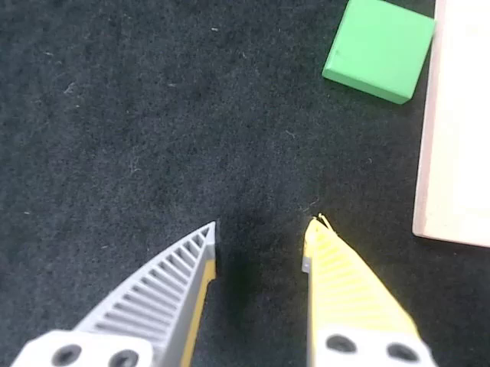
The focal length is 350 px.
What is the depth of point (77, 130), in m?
0.139
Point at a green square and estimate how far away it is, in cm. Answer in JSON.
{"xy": [379, 50], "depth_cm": 13.5}
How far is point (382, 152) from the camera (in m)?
0.139
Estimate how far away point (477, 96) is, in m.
0.138
